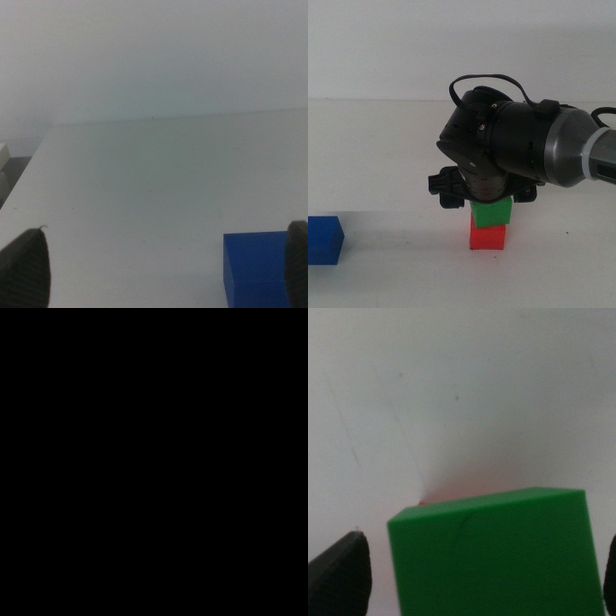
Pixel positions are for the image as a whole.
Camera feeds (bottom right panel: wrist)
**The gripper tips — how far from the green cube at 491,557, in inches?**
0.6in.

